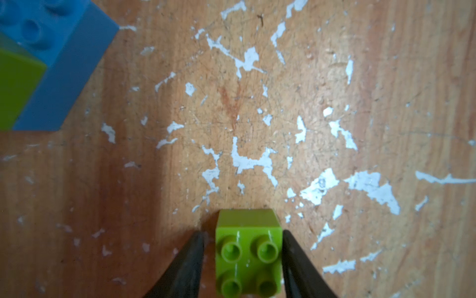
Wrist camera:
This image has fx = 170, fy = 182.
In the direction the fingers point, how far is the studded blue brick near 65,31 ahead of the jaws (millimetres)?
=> 23
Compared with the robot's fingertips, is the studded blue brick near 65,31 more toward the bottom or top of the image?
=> top
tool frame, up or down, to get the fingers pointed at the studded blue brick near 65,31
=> up
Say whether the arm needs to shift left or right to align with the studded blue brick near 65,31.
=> left
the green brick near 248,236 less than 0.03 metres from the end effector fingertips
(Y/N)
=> Y
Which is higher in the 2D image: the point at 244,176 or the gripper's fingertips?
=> the point at 244,176
